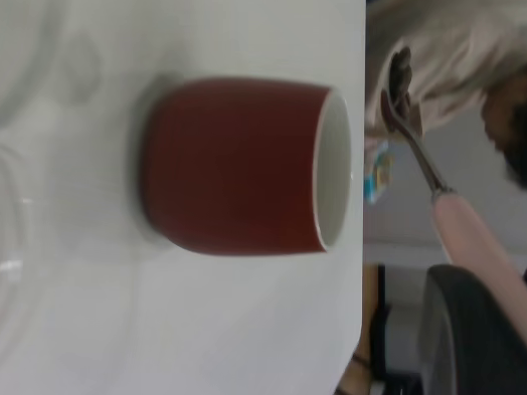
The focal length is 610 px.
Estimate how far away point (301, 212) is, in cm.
26.8
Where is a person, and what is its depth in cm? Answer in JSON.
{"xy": [460, 53], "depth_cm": 120.5}
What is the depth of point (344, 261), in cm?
75.9
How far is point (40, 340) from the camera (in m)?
0.241
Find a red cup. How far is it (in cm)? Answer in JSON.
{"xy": [228, 165], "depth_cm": 27.5}
